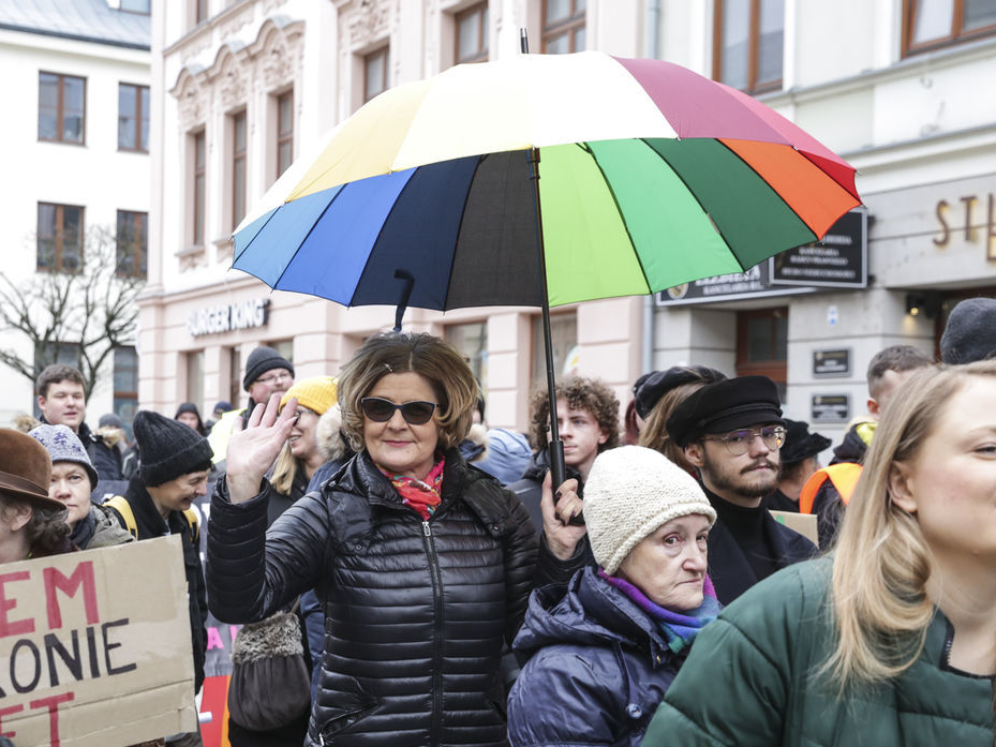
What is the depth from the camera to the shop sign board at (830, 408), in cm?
1125.8
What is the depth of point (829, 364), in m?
11.273
